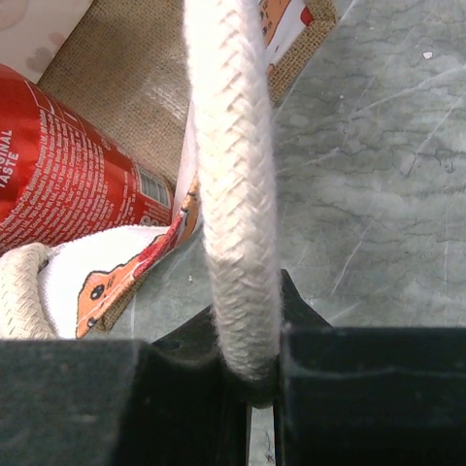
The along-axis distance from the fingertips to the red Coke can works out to 0.7 cm.
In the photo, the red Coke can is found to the left of the gripper.
